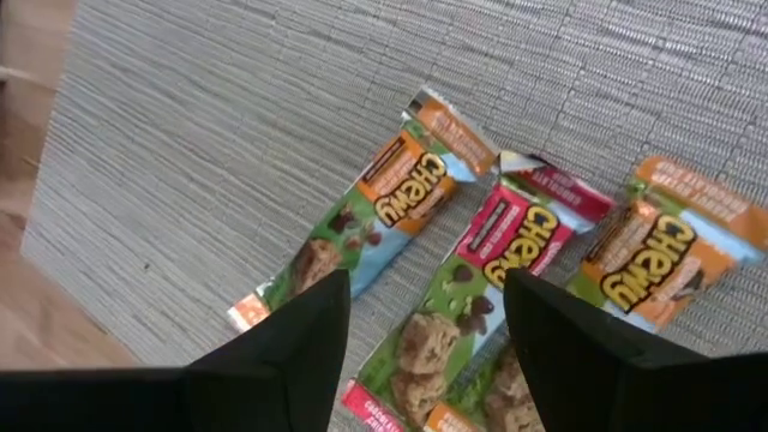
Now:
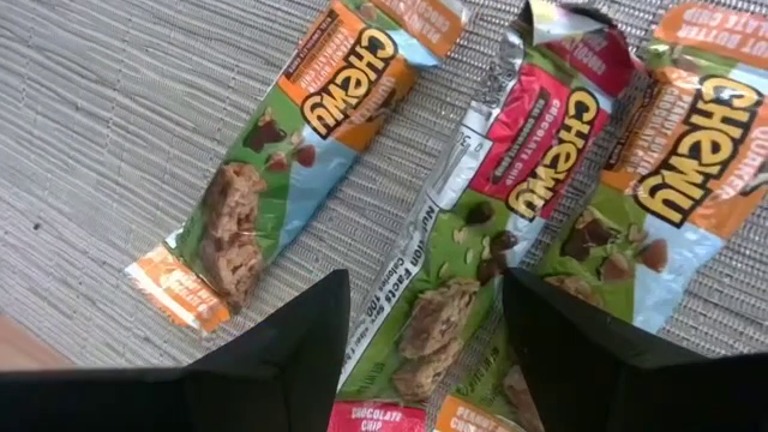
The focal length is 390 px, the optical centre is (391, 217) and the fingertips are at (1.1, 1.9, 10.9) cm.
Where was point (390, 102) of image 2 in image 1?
[439, 203]
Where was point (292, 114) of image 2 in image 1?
[366, 209]
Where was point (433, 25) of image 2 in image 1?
[474, 153]
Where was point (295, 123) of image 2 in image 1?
[369, 215]
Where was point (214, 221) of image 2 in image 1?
[300, 281]
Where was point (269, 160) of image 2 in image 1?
[347, 240]
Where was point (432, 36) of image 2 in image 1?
[473, 161]
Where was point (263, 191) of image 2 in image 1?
[340, 262]
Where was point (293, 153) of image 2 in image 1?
[365, 236]
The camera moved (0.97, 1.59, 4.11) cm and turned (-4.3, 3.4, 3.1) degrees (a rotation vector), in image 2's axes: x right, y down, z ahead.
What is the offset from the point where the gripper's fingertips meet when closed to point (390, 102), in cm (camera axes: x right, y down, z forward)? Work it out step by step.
In image 1: (439, 203)
Lens distortion: small
Without the rotation = (439, 203) rotated by (4.3, -3.4, -3.1) degrees = (414, 172)
Parallax in y = 172 - 102 = 70 px
Pixels from centre = 172 - 217 = -45 px
Depth = (focal length * move down - pixels from centre * move ahead) / parallax = (390 * 1.59 - (-45) * 4.11) / 70 = (620.1 - (-184.95)) / 70 = 805.05 / 70 = 11.5 cm
Right of the camera = (x - centre x) * depth / focal length = (390 - 391) * 11.5 / 390 = 0.0 cm
Down from the camera = (y - centre y) * depth / focal length = (102 - 217) * 11.5 / 390 = -3.4 cm
From the fingertips = (right, down, depth) - fingertips = (0.0, -3.4, 11.5) - (1.1, 1.9, 10.9) = (-1.1, -5.3, 0.6) cm
Between the fingers? no
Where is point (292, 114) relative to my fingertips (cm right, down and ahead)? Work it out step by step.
In image 1: (366, 209)
Lens distortion: small
Without the rotation = (366, 209) rotated by (4.3, -3.4, -3.1) degrees = (341, 182)
Parallax in y = 182 - 114 = 68 px
Pixels from centre = 182 - 217 = -35 px
Depth = (focal length * move down - pixels from centre * move ahead) / parallax = (390 * 1.59 - (-35) * 4.11) / 68 = (620.1 - (-143.85)) / 68 = 763.95 / 68 = 11.2 cm
Right of the camera = (x - centre x) * depth / focal length = (292 - 391) * 11.2 / 390 = -2.8 cm
Down from the camera = (y - centre y) * depth / focal length = (114 - 217) * 11.2 / 390 = -3.0 cm
From the fingertips = (right, down, depth) - fingertips = (-2.8, -3.0, 11.2) - (1.1, 1.9, 10.9) = (-3.9, -4.9, 0.3) cm
Between the fingers? no
